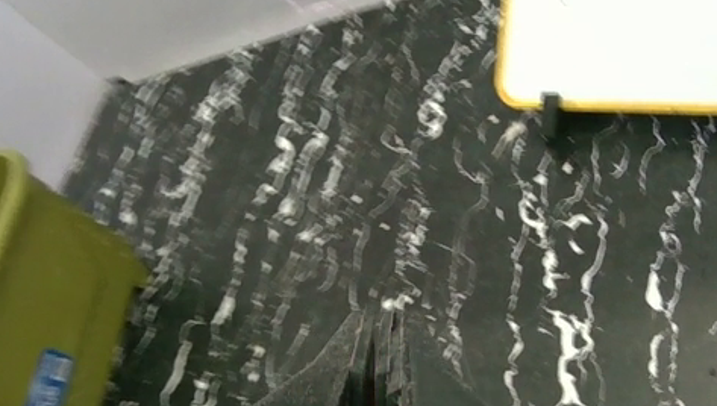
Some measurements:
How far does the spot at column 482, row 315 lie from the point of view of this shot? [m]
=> about 0.446 m
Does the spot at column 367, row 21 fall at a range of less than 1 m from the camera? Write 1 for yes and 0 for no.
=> 1
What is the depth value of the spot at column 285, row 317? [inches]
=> about 21.6 in
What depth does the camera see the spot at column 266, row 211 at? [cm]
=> about 63.9 cm
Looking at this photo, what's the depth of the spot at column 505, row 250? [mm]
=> about 464 mm
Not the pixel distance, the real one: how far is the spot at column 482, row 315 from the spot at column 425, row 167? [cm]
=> about 15.5 cm
